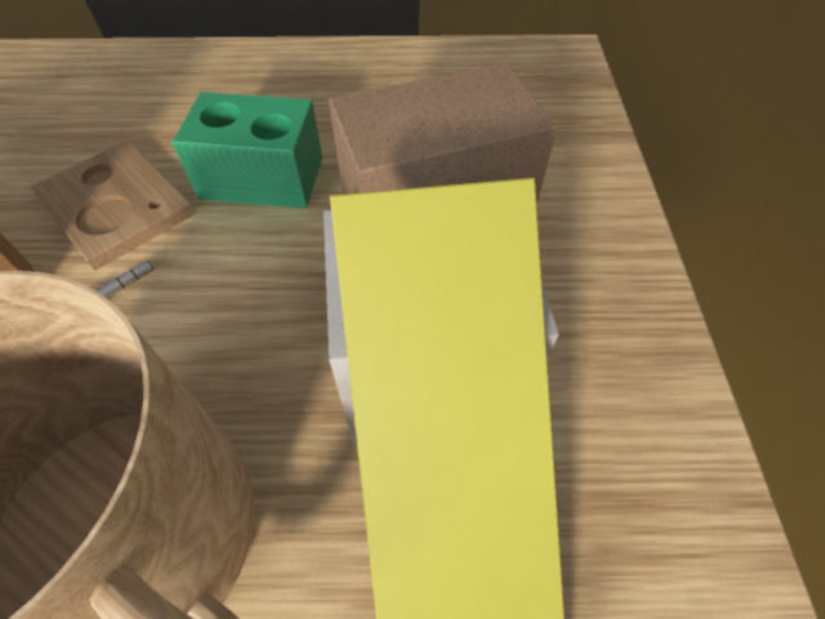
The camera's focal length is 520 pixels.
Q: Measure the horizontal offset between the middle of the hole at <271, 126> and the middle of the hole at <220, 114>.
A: 1.2 inches
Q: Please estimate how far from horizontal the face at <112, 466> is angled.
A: 0°
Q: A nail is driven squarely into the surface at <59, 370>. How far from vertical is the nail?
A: 90°
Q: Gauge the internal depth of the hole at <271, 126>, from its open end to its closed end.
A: 0.4 inches
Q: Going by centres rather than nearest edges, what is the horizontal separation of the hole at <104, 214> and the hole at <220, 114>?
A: 3.0 inches
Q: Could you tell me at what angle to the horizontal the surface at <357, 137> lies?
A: 0°
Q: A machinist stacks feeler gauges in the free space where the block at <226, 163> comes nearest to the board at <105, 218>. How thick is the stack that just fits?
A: 0.3 inches
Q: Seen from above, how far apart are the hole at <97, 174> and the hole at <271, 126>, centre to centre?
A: 4.2 inches
